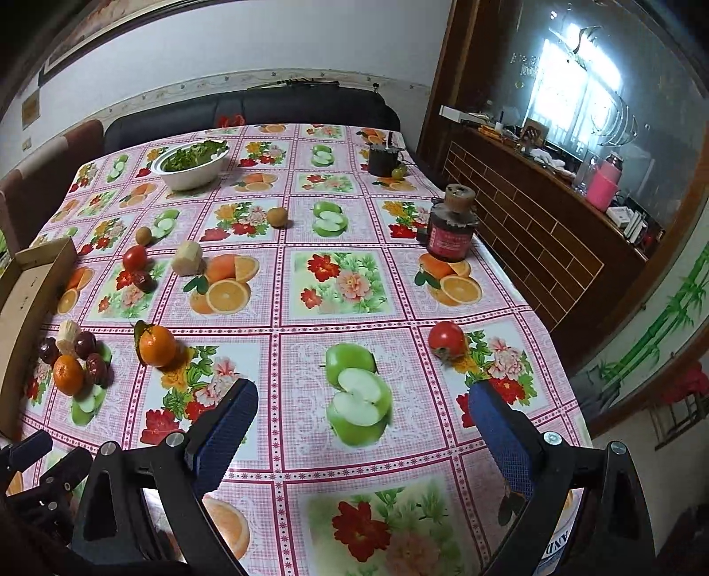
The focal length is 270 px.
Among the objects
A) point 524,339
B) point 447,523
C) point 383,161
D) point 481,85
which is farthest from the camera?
point 481,85

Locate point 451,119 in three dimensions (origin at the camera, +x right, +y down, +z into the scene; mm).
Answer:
(427, -881, 1029)

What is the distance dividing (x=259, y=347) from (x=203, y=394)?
0.06m

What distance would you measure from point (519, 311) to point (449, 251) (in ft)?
0.36

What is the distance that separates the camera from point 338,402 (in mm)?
189

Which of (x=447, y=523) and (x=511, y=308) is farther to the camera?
(x=511, y=308)

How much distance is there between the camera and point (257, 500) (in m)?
0.13

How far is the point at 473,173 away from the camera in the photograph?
1013 millimetres

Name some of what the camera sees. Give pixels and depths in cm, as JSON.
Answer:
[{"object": "dark jar", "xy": [452, 231], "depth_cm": 29.1}, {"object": "lone tomato", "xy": [448, 339], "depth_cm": 21.3}]

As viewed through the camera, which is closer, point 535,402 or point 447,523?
point 447,523

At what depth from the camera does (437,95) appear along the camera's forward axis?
122.3cm

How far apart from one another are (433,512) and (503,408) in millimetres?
115

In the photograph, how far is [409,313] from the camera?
0.856 ft

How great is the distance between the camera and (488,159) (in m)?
0.89

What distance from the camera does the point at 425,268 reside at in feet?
1.02

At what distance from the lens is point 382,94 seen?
1364 mm

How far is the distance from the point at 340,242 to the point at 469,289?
0.532ft

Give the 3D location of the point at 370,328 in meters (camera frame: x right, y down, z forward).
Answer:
(0.007, 0.021, 0.242)
